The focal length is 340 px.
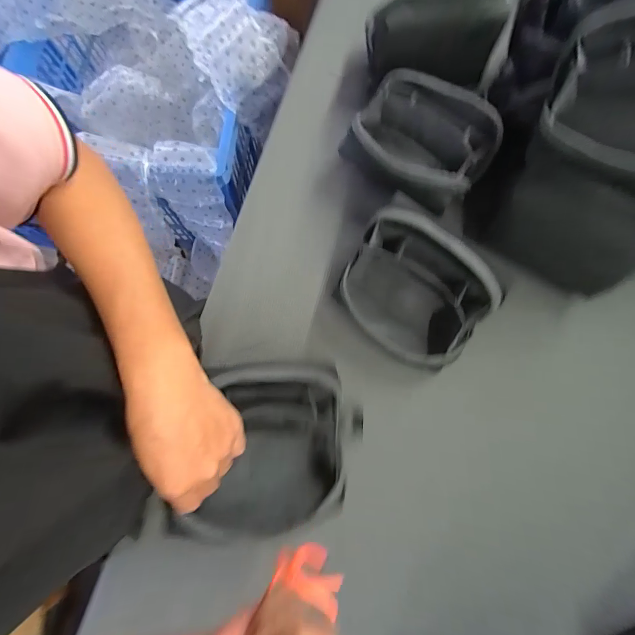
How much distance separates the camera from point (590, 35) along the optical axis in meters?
0.31

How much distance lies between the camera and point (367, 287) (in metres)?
0.42

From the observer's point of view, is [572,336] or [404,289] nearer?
[404,289]

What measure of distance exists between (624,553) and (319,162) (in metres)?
0.67

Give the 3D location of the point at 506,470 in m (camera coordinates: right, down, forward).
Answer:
(0.260, 0.210, 0.469)

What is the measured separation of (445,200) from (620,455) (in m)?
0.40

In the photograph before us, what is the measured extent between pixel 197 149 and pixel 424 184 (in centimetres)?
66.6

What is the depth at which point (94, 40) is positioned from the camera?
47.95 inches

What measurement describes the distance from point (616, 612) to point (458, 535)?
0.17m

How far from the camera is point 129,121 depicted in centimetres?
99.9

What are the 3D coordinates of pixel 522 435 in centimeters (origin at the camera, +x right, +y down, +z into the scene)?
(29.0, 16.7, 48.1)

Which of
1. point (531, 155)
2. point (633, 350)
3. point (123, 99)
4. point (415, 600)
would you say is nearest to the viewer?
point (531, 155)

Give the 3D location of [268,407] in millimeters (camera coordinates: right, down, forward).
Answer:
(-47, 86, 325)

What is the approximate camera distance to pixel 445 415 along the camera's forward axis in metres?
0.51

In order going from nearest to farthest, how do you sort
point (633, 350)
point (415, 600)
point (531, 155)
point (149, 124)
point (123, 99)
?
point (531, 155), point (415, 600), point (633, 350), point (123, 99), point (149, 124)

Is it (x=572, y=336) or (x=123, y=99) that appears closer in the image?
(x=572, y=336)

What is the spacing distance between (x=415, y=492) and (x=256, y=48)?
0.99 meters

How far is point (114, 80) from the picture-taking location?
36.60 inches

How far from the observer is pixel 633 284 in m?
0.45

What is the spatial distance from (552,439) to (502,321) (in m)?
0.17

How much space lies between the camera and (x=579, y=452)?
0.46m

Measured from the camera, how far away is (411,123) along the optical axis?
17.12 inches

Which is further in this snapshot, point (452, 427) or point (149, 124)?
point (149, 124)
